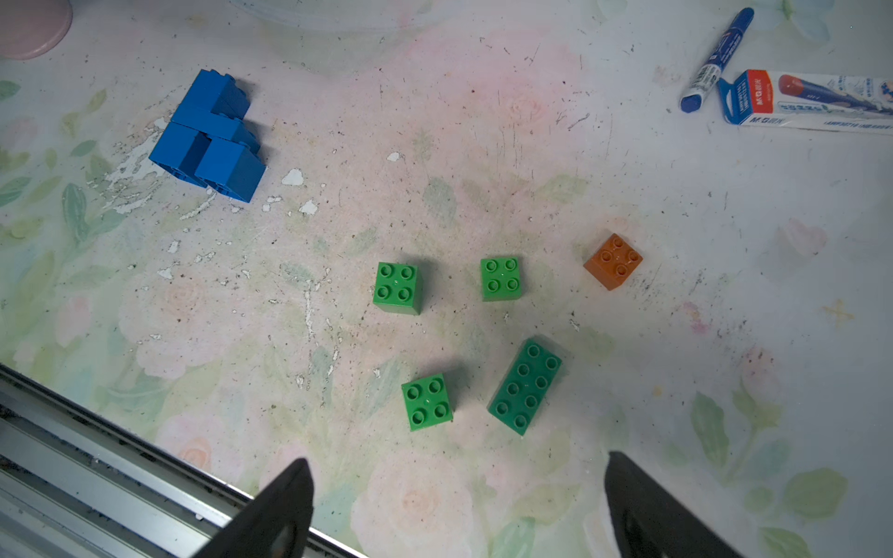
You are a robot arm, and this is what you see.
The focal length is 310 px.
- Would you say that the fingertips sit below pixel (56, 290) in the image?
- Yes.
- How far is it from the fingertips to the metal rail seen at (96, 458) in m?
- My estimate: 0.352 metres.
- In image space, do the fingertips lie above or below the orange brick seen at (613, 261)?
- In the picture, the fingertips are below the orange brick seen at (613, 261).
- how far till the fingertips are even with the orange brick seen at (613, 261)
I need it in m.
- Around 0.182 metres to go.
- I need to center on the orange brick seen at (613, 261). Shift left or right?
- My answer: right.
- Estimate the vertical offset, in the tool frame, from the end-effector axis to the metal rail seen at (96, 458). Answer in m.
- Go 0.148 metres down.
